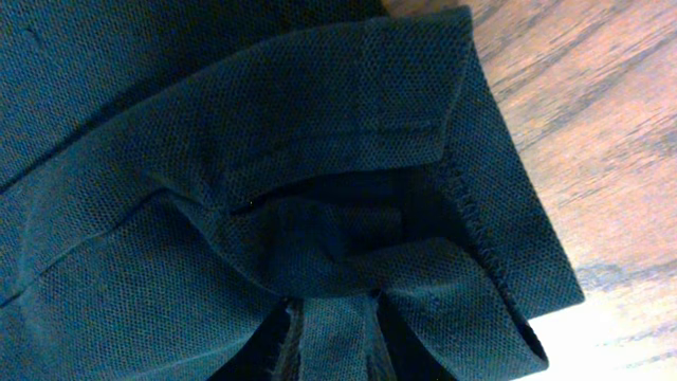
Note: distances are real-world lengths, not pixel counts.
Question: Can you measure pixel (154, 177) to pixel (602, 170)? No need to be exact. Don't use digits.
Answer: one hundred seventeen millimetres

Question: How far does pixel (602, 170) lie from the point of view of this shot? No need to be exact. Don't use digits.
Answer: ninety millimetres

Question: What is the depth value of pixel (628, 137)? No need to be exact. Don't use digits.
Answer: eighty-six millimetres

